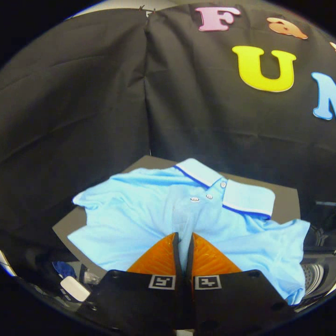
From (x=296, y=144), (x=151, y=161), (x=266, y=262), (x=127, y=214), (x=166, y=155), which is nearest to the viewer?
(x=266, y=262)

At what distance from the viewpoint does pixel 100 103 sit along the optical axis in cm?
61.9

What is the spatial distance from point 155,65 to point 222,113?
48.1cm

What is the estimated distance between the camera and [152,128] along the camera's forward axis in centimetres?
84.5

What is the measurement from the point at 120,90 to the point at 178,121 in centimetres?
36.5

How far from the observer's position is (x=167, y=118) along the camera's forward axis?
797 mm

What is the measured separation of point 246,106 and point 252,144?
231mm

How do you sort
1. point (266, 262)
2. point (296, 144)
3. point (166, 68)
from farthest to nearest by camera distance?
point (166, 68)
point (296, 144)
point (266, 262)

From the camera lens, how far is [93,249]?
0.538 feet

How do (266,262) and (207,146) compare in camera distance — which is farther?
(207,146)

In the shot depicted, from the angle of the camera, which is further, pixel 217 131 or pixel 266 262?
pixel 217 131

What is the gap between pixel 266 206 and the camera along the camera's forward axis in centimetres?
19.0

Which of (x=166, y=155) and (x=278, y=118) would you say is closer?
(x=278, y=118)

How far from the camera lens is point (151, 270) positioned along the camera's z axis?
0.246ft

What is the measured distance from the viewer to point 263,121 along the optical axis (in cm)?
62.3

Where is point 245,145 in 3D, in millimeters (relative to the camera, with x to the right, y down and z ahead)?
(404, -142, 724)

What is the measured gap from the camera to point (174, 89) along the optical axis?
704mm

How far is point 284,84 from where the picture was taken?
46.9 centimetres

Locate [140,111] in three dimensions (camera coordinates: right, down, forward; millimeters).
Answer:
(-155, -349, 773)

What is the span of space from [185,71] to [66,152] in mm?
726

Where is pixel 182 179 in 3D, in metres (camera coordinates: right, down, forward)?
(0.026, 0.024, 0.273)

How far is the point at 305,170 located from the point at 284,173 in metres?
0.13

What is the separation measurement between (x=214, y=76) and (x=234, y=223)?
76.3 centimetres
